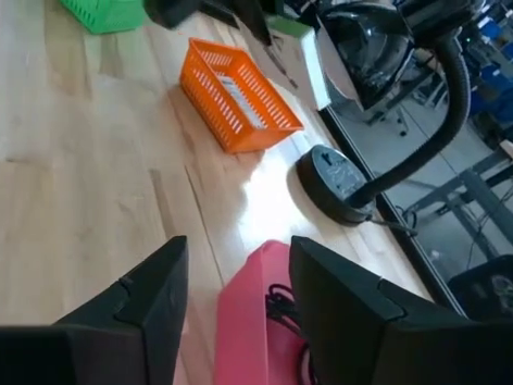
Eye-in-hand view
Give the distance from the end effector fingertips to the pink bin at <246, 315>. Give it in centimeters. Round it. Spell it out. Fifteen centimetres.
